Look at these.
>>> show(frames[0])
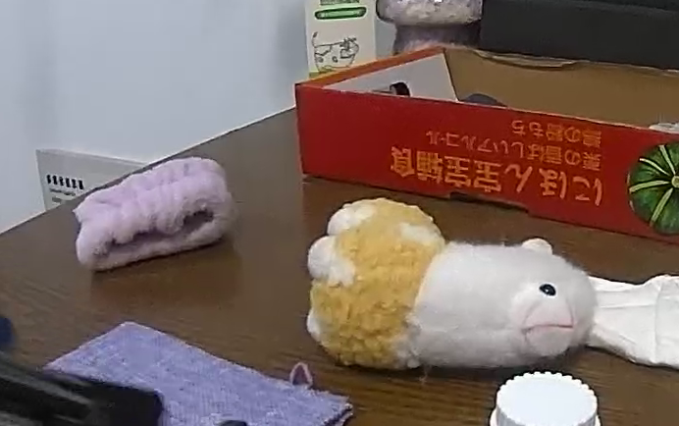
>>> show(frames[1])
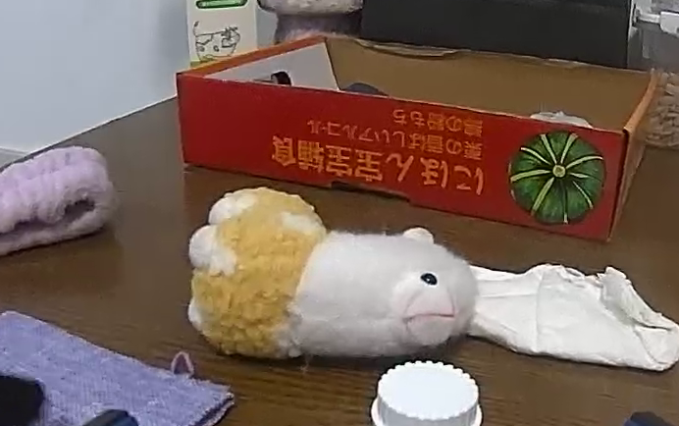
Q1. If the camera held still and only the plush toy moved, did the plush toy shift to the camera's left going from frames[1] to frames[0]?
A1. no

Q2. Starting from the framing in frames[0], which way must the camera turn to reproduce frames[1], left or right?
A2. right

